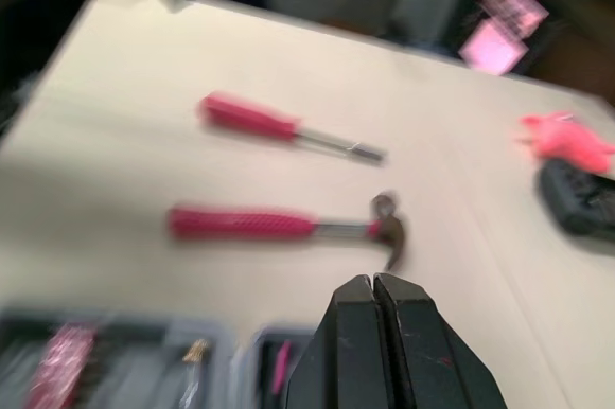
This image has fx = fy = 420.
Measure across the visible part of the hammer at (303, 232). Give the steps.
Real size ≈ 17.0 cm
Edges: (171, 232), (404, 232)
Apparent size = 404 − 171 = 233 px
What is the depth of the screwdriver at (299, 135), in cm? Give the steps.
Real size ≈ 16.6 cm
Edges: (201, 103), (378, 162)
Apparent size = √((378 − 201)² + (162 − 103)²) = 187 px
Distance from the camera = focal length × real size / apparent size = 420 × 16.6 / 187 = 37.3 cm
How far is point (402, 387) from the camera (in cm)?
6.3
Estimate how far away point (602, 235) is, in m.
0.406
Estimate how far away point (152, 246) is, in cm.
26.8
